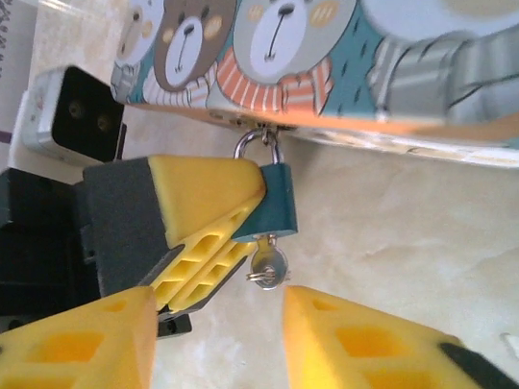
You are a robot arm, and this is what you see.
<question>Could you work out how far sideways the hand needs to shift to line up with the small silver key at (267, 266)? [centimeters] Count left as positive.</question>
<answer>-1.6</answer>
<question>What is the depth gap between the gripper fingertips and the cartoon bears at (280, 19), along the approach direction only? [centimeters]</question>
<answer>4.7</answer>
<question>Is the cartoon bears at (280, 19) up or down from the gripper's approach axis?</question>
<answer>up</answer>
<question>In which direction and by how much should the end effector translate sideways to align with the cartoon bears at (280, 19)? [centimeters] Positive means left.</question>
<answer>-1.8</answer>
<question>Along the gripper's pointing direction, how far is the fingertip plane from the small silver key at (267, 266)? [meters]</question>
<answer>0.030</answer>
